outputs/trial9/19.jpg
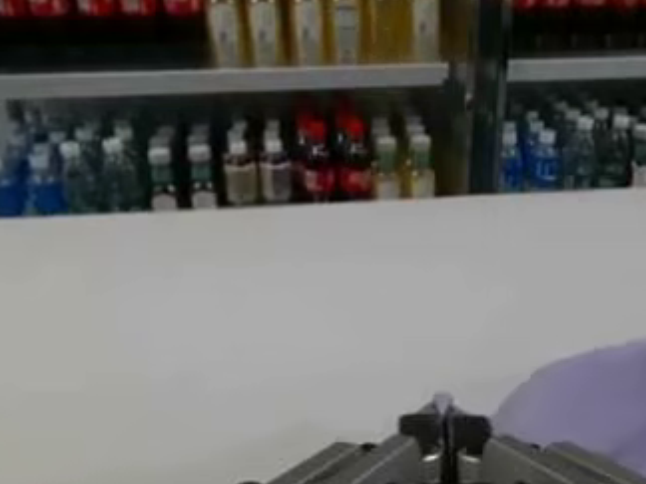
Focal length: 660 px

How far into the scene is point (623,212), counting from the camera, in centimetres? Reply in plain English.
It's about 46.5 cm away.
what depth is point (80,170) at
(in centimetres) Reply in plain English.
About 127.0 cm.
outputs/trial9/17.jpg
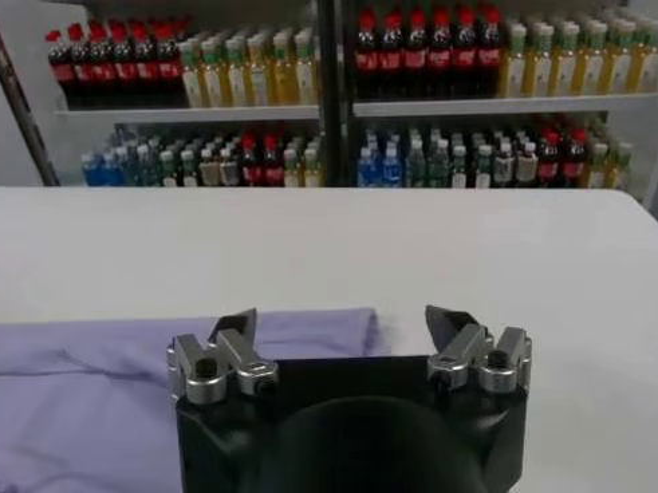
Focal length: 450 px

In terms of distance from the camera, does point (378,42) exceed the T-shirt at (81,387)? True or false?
True
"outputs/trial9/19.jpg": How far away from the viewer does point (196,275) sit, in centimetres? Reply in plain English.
It's roughly 40.8 cm from the lens.
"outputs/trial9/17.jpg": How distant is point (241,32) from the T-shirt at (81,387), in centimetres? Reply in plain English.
It's about 136.0 cm.
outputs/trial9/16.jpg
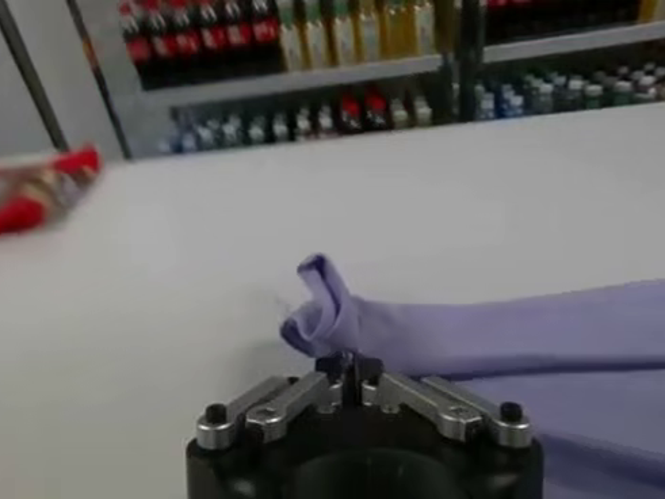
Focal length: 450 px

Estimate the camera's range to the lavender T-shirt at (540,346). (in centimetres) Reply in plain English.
The camera is 25.7 cm from the lavender T-shirt at (540,346).
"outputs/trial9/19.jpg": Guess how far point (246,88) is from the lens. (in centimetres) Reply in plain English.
122.4 cm, roughly.
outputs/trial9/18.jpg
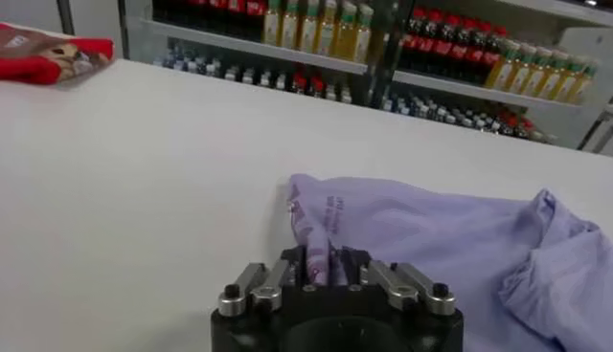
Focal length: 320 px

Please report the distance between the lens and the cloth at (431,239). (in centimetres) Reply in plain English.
It's 26.3 cm away.
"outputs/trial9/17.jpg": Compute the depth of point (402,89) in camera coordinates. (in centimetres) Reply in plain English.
Maybe 136.3 cm.
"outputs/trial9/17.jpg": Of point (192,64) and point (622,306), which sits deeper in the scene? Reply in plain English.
Point (192,64).
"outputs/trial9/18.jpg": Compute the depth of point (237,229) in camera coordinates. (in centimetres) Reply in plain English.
I'd estimate 25.1 cm.
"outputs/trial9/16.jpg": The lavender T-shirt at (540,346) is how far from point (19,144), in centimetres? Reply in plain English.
approx 236.6 cm
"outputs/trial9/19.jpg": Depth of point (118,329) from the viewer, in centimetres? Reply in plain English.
Roughly 36.3 cm from the viewpoint.
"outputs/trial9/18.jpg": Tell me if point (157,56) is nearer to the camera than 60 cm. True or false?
False
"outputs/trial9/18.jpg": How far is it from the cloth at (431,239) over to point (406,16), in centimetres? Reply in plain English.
Around 109.0 cm.
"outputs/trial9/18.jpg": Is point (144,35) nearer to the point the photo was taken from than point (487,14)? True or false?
True
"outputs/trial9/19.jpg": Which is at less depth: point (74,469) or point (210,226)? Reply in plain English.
Looks like point (74,469).
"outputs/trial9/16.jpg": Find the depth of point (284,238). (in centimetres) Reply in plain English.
I'd estimate 37.4 cm.
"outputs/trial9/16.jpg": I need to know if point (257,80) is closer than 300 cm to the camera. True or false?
True
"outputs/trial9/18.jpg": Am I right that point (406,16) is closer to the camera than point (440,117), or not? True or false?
True
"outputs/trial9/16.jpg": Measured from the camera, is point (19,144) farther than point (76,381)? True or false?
True
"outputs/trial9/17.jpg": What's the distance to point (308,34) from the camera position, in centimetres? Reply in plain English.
135.1 cm from the camera.
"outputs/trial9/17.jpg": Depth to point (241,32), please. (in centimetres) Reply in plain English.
Depth: 145.3 cm.
